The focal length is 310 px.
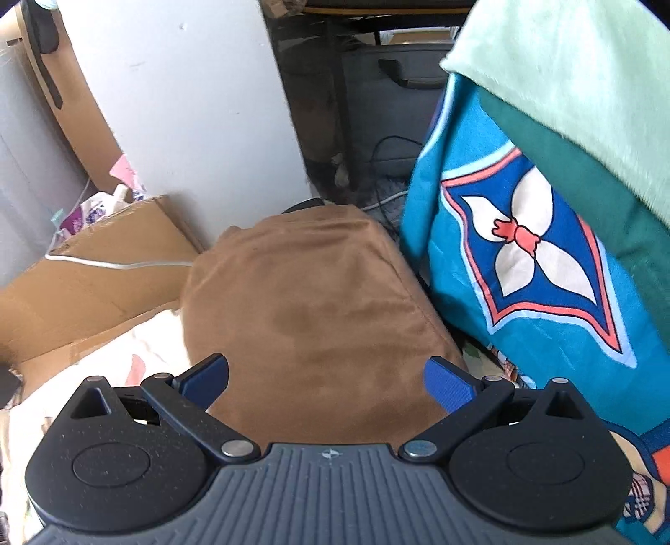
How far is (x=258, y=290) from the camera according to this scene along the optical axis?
0.343 m

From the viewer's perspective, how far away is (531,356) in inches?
10.74

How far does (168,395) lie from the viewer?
7.3 cm

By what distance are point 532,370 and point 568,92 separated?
280 millimetres

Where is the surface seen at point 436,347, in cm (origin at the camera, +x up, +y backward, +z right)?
(-6.5, -30.8, 10.6)

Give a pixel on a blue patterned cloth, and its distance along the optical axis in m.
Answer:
(523, 251), 0.221 m

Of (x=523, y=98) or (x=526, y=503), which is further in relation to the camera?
(x=523, y=98)

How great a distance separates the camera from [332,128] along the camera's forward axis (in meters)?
0.631

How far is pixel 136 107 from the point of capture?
0.932 feet

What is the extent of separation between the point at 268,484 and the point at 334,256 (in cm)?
33.3

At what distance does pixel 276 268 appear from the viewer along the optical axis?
359 millimetres

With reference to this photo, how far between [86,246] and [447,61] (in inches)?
20.84

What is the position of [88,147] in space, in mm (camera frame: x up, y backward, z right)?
(320, -491, -574)

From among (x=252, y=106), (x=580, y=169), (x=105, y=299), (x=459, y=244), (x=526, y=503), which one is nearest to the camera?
(x=526, y=503)

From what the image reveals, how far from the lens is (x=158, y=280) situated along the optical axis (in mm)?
469

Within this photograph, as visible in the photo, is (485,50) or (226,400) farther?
(226,400)

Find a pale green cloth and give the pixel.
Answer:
[565,84]

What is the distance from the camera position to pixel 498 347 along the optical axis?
1.050 ft

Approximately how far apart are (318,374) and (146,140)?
366mm
